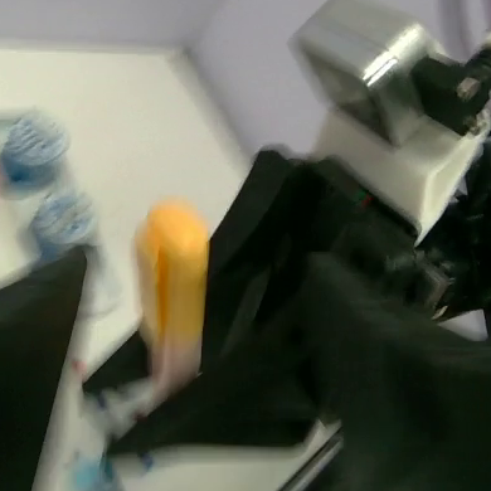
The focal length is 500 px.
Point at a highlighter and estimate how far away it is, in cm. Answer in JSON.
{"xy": [171, 241], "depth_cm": 13.7}
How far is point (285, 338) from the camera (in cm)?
16.5
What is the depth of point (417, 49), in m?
0.142
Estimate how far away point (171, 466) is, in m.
0.522
